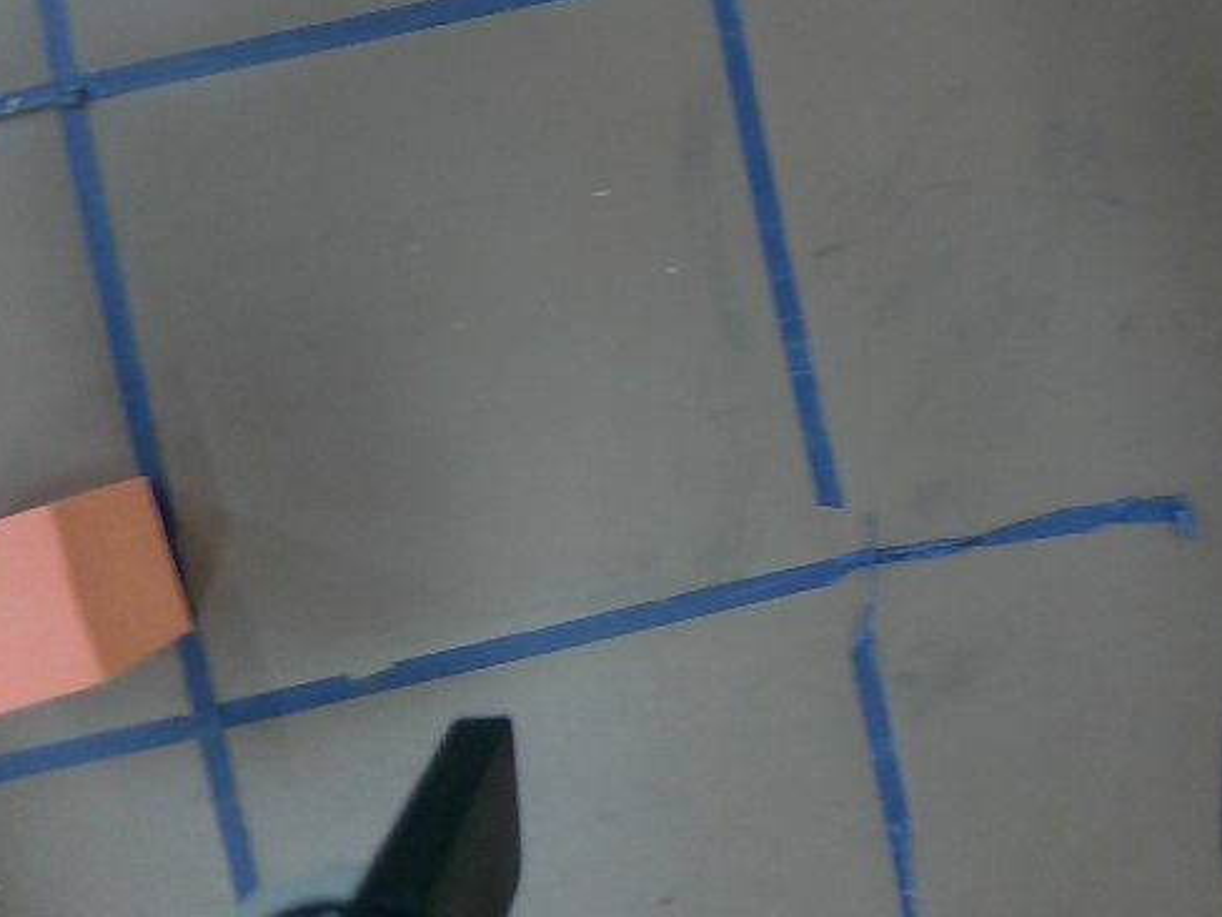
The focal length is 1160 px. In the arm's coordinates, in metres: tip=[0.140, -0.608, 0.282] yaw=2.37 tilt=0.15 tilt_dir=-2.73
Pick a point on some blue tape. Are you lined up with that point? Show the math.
Blue tape: at (785, 326)
Going straight down, the gripper lands at: (774, 498)
Gap right in the image ≈ 0.004 m
Gap up in the image ≈ 0.066 m
Image right, in the arm's axes = (cos(yaw), sin(yaw)) = (cos(2.37), sin(2.37)) = (-0.717, 0.697)
Image up, in the arm's axes = (-sin(yaw), cos(yaw)) = (-0.697, -0.717)
Move = gap right * image right + gap up * image up = 0.004 * (-0.717, 0.697) + 0.066 * (-0.697, -0.717) = (-0.049, -0.045) m
Goal = tip + move = (0.140, -0.608) + (-0.049, -0.045) = (0.091, -0.653) m
Distance to move = sqrt((-0.049)^2 + (-0.045)^2) = 0.067 m
Lined up (within 0.02 m)? 0.067 >= 0.02, so no
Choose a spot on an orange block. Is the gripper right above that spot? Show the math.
Orange block: at (78, 597)
Going straight down, the gripper lands at: (774, 498)
Gap right in the image ≈ -0.229 m
Gap up in the image ≈ -0.019 m
Image right, in the arm's axes = (cos(yaw), sin(yaw)) = (cos(2.37), sin(2.37)) = (-0.717, 0.697)
Image up, in the arm's axes = (-sin(yaw), cos(yaw)) = (-0.697, -0.717)
Move = gap right * image right + gap up * image up = -0.229 * (-0.717, 0.697) + (-0.019) * (-0.697, -0.717) = (0.177, -0.146) m
Goal = tip + move = (0.140, -0.608) + (0.177, -0.146) = (0.317, -0.754) m
Distance to move = sqrt(0.177^2 + (-0.146)^2) = 0.229 m
Lined up (within 0.02 m)? 0.229 >= 0.02, so no
